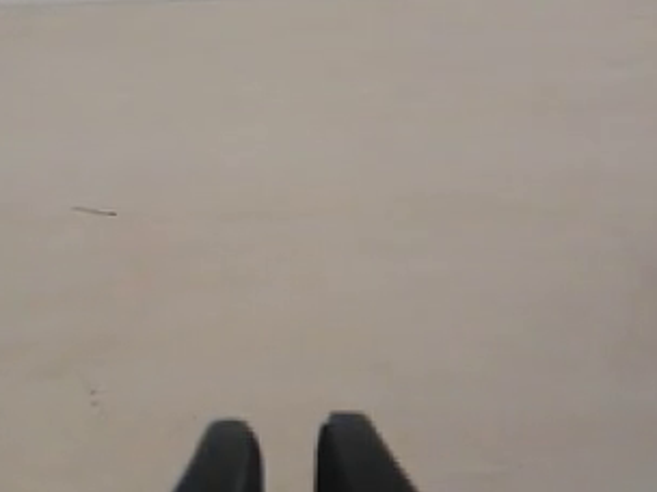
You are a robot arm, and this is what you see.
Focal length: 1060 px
I need to know which of the surface at [450, 87] and the surface at [422, 279] is farther from the camera. Tell me briefly.
The surface at [450, 87] lies farther out.
How far into the scene is the surface at [409, 404], counting from the camera? Tell me briefly.
Roughly 37.6cm from the viewpoint.
Taking 30cm as the threshold, is the surface at [411, 126] beyond it from the camera?
Yep.
How far does the camera sit from the surface at [24, 203]? Tell me briefly.
About 47.9cm from the camera.
Checking: how far is the surface at [230, 298] from my camera right now? Tell me briefly.
Close to 42.2cm.
What's the camera depth reading for the surface at [461, 253]? Tell me briefly.
Somewhere near 44.5cm.
What's the as-the-crow-flies distance from the surface at [422, 279] to the surface at [230, 298]? Tell me briefly.
About 7.8cm, straight-line.
